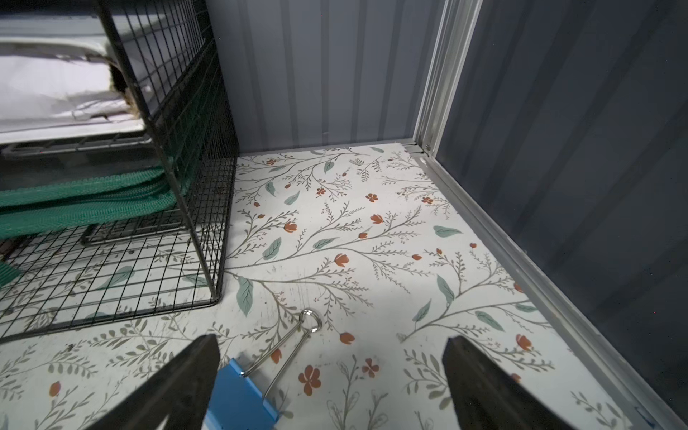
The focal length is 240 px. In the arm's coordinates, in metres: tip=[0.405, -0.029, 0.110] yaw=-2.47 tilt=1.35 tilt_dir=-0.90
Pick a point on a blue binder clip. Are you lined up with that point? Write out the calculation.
Blue binder clip: pixel (240, 408)
Where the gripper would land if it went straight down: (331, 420)
Error right in the picture ≈ -0.058 m
Error up in the picture ≈ 0.001 m
Picture right, in the arm's axes = (cos(yaw), sin(yaw)) = (cos(-2.47), sin(-2.47)) = (-0.783, -0.622)
Picture up, in the arm's axes = (-sin(yaw), cos(yaw)) = (0.622, -0.783)
Move = error right · picture right + error up · picture up = -0.058 · (-0.783, -0.622) + 0.001 · (0.622, -0.783) = (0.046, 0.035) m
Goal = tip + move = (0.405, -0.029) + (0.046, 0.035) = (0.451, 0.006) m
Distance to move = √(0.046² + 0.035²) = 0.058 m
Lined up (within 0.02 m)? 0.058 ≥ 0.02, so no
